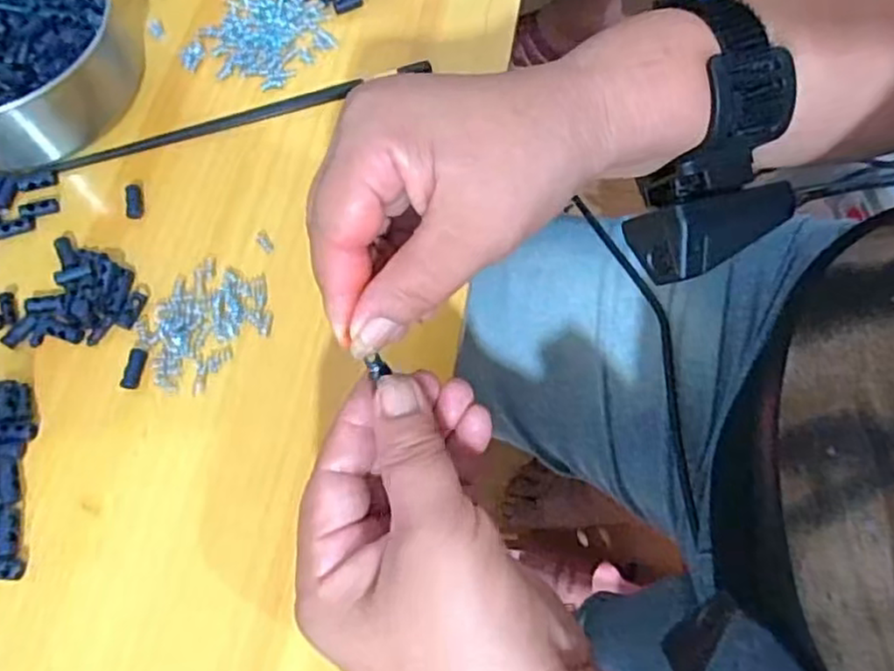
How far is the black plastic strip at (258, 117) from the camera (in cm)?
39.0
